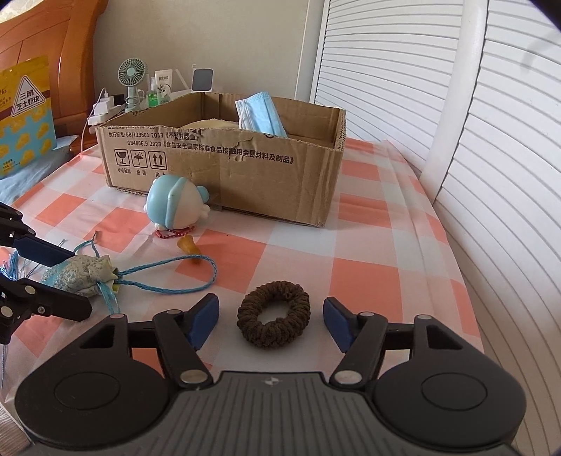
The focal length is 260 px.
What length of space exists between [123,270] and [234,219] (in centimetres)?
10.9

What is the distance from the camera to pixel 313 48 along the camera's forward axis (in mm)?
820

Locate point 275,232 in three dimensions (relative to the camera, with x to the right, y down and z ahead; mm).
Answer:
(4, -8, 228)

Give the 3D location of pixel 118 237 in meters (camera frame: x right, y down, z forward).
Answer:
(-0.137, -0.003, 0.206)

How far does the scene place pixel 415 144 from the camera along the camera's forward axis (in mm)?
428

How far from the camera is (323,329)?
153 millimetres

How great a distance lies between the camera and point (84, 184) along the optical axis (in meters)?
0.274

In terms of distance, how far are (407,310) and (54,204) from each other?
38.6cm

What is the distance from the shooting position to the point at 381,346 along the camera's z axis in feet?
0.239

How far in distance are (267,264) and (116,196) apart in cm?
19.4

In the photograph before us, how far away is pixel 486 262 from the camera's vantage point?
25.6 centimetres

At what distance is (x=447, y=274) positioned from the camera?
0.195 metres

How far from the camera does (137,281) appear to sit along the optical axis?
171mm

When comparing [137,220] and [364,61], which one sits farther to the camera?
[364,61]

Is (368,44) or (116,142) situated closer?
(116,142)

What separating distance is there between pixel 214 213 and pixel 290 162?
90mm

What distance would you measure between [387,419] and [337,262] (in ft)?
0.546

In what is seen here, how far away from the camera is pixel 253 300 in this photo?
153 millimetres

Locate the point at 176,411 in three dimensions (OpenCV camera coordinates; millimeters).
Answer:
(-19, 34, 42)

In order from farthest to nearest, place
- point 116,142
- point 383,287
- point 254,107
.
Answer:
point 254,107, point 116,142, point 383,287

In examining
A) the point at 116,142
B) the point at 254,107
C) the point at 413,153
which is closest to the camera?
the point at 116,142

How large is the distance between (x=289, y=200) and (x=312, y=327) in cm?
11.0

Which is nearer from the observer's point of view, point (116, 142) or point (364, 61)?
point (116, 142)
